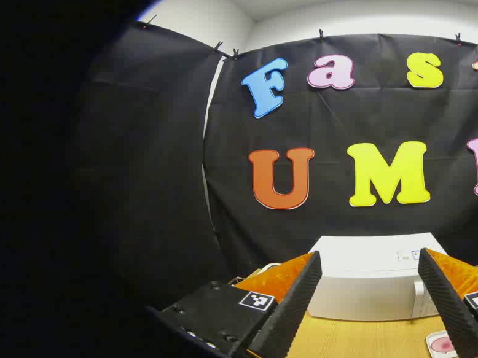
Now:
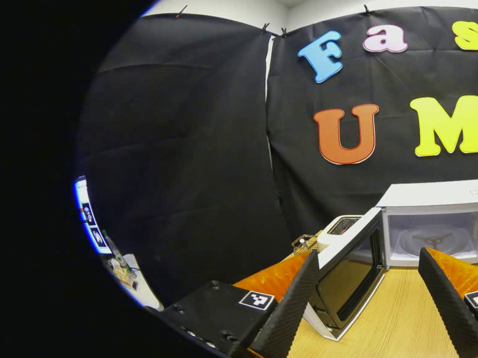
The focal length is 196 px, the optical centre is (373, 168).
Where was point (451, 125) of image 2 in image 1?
[389, 174]
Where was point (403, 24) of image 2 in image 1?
[355, 55]
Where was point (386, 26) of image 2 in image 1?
[336, 57]
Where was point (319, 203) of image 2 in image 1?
[253, 243]
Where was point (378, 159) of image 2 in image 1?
[311, 206]
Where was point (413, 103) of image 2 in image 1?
[350, 149]
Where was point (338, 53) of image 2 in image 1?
[281, 85]
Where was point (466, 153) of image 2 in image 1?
[403, 203]
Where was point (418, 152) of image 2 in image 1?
[352, 202]
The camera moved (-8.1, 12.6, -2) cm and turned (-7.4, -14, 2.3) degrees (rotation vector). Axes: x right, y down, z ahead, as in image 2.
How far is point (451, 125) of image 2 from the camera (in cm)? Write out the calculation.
Same point in image 1: (389, 174)
Lens distortion: too large to triangulate
Depth ≈ 77.4 cm
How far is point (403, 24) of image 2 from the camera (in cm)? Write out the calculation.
Same point in image 1: (355, 55)
Lens distortion: too large to triangulate
Depth ≈ 75.1 cm
